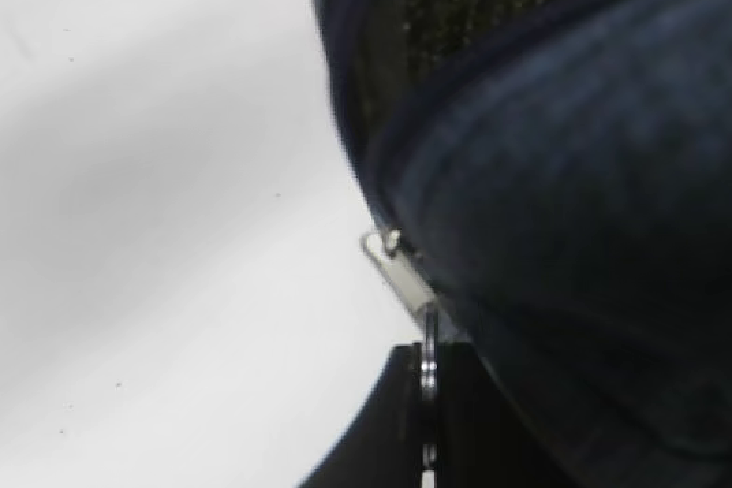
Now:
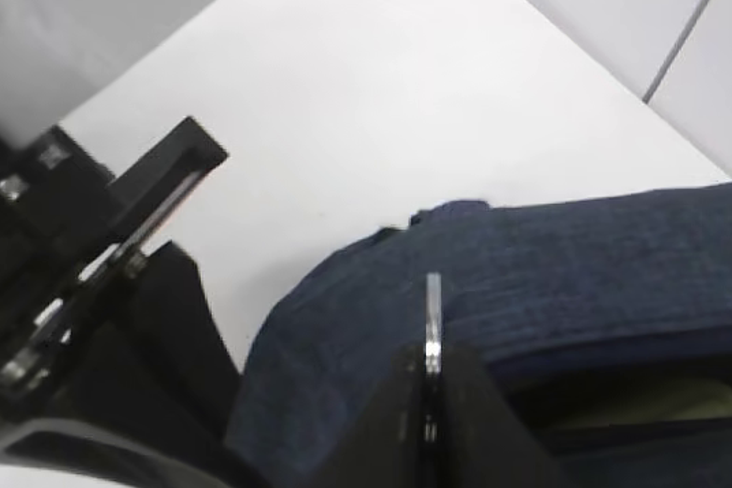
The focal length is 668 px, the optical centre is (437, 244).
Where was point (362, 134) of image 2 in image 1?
out of view
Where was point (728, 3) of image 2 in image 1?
out of view
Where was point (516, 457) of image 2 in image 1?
on the gripper
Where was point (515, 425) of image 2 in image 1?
on the gripper
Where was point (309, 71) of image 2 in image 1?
out of view
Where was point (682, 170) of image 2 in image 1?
out of view
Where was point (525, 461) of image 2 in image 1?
on the gripper
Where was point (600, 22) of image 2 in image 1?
out of view
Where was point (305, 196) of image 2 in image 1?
out of view
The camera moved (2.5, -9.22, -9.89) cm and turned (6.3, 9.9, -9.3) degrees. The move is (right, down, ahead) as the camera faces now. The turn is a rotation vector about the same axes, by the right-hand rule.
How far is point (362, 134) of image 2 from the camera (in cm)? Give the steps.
Same point in image 1: out of view, so can't triangulate
Estimated depth ≈ 45.3 cm
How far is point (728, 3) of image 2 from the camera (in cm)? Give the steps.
Same point in image 1: out of view, so can't triangulate
Estimated depth ≈ 44.7 cm
